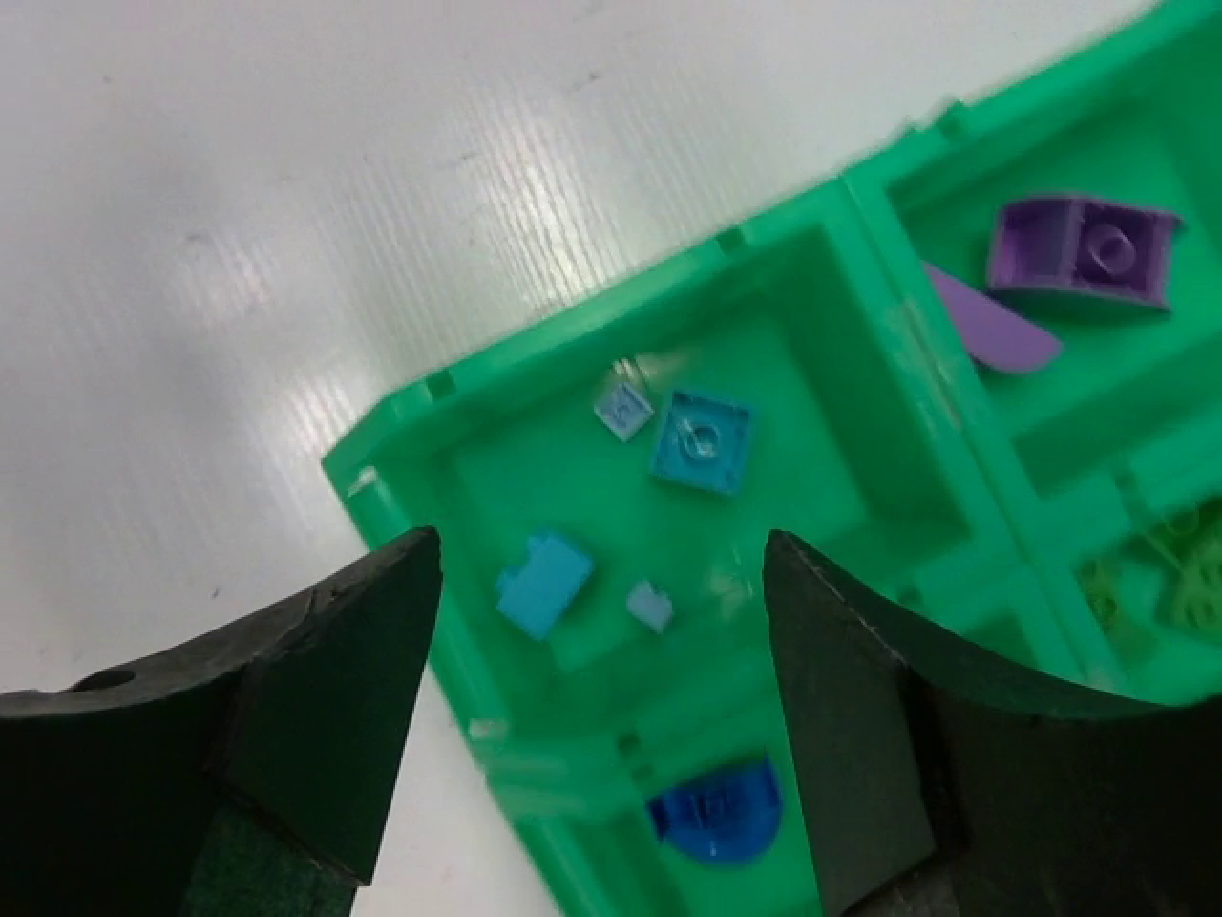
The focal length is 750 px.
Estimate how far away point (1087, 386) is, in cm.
28.6
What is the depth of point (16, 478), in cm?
27.8
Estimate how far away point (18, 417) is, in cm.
27.8
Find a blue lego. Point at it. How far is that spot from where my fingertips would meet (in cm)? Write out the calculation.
Where the fingertips would meet: at (599, 548), depth ≈ 14.9 cm
Blue lego: at (537, 591), depth ≈ 25.1 cm
Ahead = object depth − fingertip depth = 25.1 − 14.9 = 10.2 cm
Right of the fingertips ≈ -2.4 cm
Down from the fingertips ≈ 2.7 cm
Total distance = √(ahead² + right² + down²) = √(10.2² + (-2.4)² + 2.7²) = 10.8 cm
